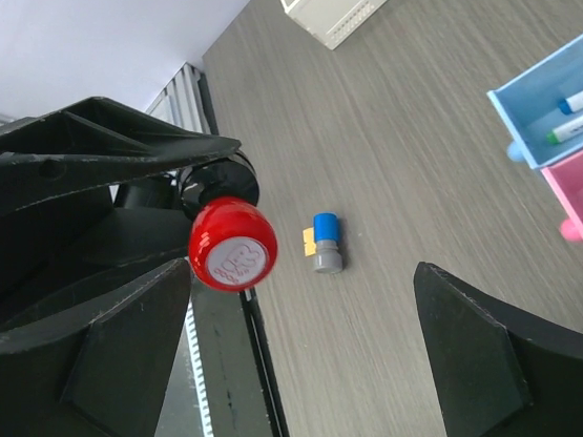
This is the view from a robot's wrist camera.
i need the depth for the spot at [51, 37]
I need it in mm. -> It's roughly 688 millimetres from the lens.
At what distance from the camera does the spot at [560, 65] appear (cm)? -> Looks like 29.4 centimetres.
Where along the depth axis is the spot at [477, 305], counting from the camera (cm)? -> 9.7 centimetres, roughly.
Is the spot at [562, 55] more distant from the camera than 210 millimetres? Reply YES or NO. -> YES.
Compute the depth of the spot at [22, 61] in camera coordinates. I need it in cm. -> Roughly 70.9 centimetres from the viewpoint.
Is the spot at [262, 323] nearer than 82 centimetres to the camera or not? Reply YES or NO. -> YES.
